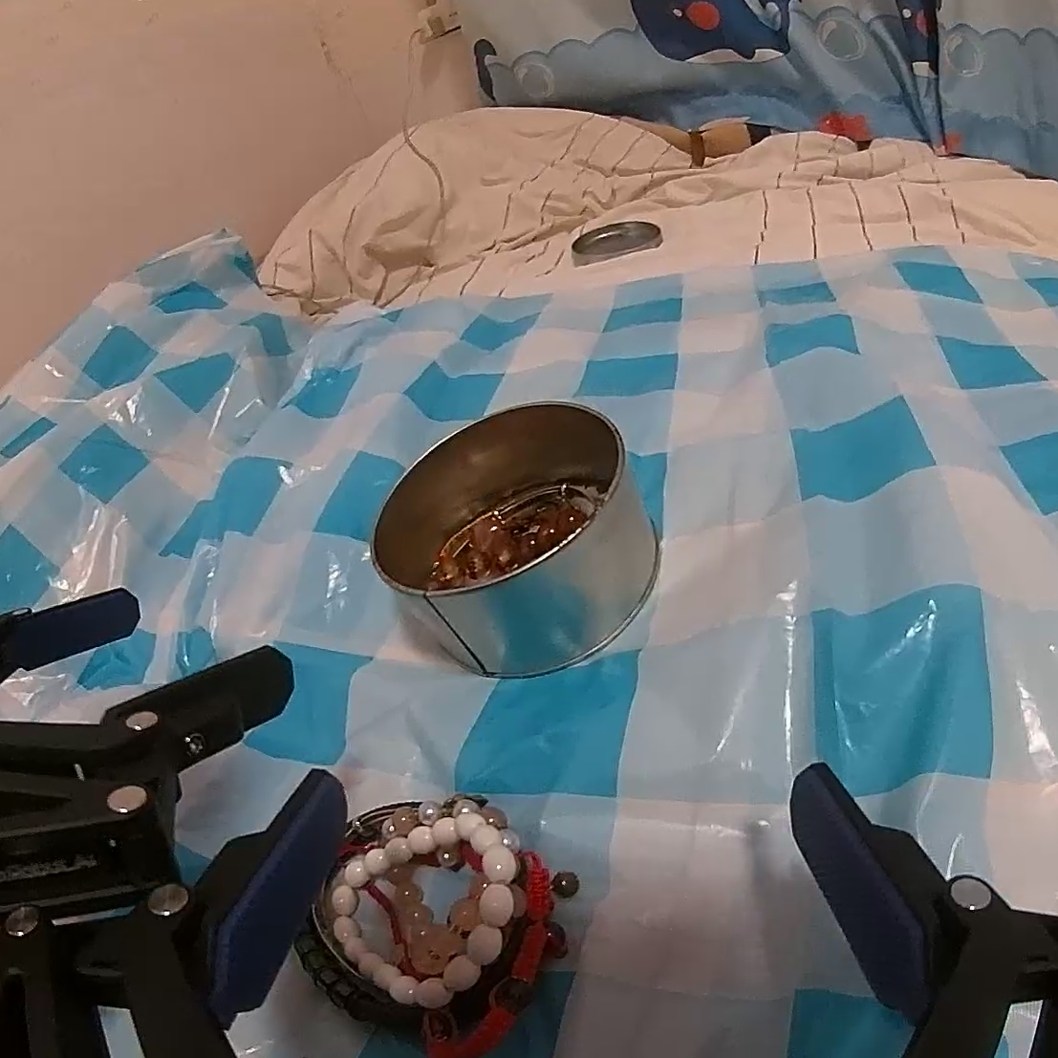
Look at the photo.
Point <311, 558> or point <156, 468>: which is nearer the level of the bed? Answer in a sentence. Point <311, 558> is lower.
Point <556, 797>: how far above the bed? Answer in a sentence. It's 0.0 cm up.
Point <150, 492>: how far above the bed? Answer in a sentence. It's 4.8 cm up.
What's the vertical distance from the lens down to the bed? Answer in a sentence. The camera is at 14.8 cm.
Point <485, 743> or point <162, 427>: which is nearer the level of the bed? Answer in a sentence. It's point <485, 743>.
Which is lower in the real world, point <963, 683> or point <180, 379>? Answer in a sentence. Point <963, 683> is lower.
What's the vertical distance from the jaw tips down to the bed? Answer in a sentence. The drop is 3.2 cm.
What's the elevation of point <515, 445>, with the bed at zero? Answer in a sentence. It's 2.9 cm up.
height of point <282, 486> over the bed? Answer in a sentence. Its height is 2.9 cm.
